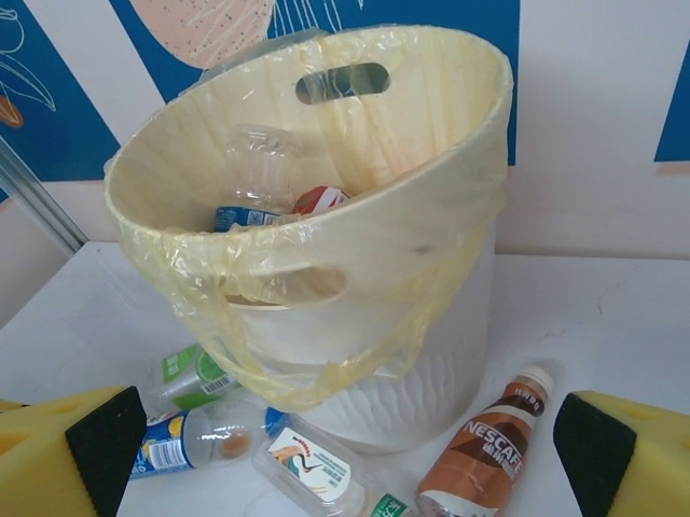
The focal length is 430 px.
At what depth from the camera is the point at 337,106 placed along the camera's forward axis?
15.71 inches

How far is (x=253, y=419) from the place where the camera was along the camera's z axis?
45.0 cm

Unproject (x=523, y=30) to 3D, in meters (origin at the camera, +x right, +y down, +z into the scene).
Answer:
(0.154, -0.195, 0.359)

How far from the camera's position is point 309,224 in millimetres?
181

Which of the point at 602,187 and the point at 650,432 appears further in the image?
the point at 602,187

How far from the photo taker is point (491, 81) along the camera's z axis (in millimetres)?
259

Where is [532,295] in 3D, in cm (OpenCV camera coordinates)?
(21.6, 4.2, 48.2)

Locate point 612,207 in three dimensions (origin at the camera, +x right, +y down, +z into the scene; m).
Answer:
(0.291, -0.055, 0.453)

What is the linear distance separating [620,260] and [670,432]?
0.491m

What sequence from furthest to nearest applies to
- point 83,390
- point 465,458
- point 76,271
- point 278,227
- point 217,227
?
point 76,271 → point 83,390 → point 217,227 → point 465,458 → point 278,227

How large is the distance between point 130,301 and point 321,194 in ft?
1.340

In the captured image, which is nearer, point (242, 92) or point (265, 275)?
point (265, 275)

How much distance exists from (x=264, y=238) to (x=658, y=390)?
39.1 centimetres

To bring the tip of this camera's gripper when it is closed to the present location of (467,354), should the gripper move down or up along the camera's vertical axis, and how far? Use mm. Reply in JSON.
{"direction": "down", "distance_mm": 42}

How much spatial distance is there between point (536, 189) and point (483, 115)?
8.43 inches

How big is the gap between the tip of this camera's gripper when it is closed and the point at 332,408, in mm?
244

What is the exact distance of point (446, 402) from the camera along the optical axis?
355 millimetres

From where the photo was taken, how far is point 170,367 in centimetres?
46.2

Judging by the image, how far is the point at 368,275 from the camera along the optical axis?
0.678 ft

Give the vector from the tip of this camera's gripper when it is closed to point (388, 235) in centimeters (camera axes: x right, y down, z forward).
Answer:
(2.0, -4.4, 10.1)

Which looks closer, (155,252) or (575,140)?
(155,252)

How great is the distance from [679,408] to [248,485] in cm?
39.4

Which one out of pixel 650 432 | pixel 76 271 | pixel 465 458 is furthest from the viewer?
pixel 76 271

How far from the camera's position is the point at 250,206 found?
1.201ft

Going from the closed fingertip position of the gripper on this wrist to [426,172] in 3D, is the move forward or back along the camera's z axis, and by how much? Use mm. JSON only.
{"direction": "forward", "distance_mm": 92}

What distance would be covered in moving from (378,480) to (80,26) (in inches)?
23.02

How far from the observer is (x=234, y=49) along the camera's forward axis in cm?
45.4
